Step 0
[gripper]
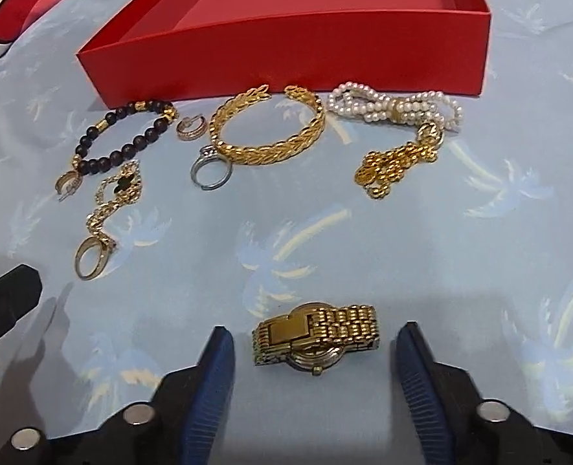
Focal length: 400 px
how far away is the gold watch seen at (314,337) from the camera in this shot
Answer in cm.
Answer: 11.8
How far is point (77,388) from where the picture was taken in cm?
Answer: 13.5
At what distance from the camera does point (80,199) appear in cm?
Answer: 20.1
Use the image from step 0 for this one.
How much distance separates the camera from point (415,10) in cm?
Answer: 15.6
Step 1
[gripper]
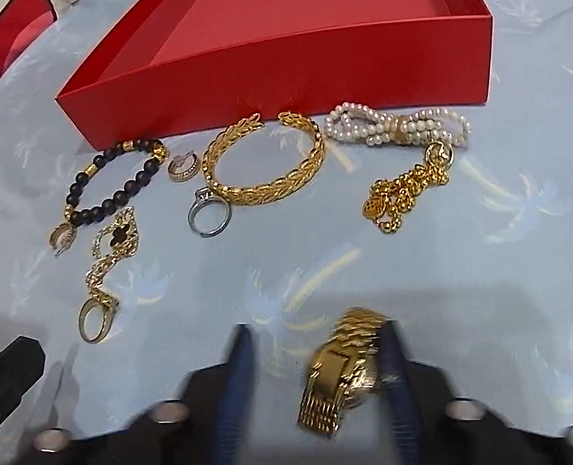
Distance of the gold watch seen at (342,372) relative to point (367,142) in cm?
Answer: 10.5
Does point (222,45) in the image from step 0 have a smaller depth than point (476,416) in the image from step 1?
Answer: Nope
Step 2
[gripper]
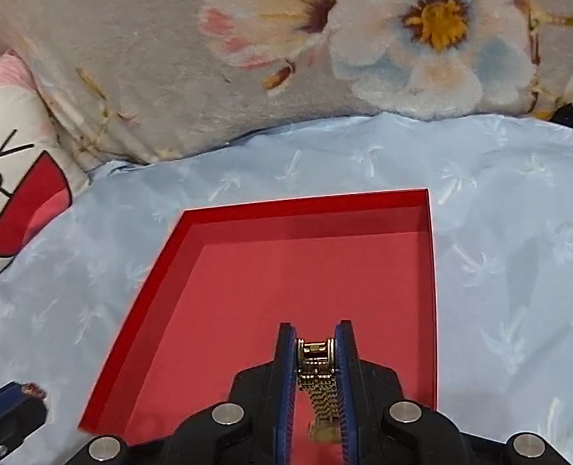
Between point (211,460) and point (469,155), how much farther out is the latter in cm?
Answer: 31.8
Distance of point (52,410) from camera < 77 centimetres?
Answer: Yep
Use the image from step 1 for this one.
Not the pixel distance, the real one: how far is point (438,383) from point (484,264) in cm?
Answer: 6.0
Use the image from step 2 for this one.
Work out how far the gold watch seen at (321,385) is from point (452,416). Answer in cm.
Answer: 16.0
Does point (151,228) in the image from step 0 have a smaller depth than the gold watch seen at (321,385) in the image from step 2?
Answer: Nope
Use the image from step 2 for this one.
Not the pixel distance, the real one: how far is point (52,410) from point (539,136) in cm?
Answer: 57.9
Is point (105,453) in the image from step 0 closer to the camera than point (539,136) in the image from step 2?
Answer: Yep
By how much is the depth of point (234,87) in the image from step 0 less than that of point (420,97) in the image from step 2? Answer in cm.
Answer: 21.1
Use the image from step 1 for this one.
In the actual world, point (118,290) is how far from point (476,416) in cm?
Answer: 15.3
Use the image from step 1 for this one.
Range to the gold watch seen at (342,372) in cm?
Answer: 11.5
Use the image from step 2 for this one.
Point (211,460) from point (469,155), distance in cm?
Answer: 39.5
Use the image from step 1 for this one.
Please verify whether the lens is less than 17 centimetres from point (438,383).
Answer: Yep
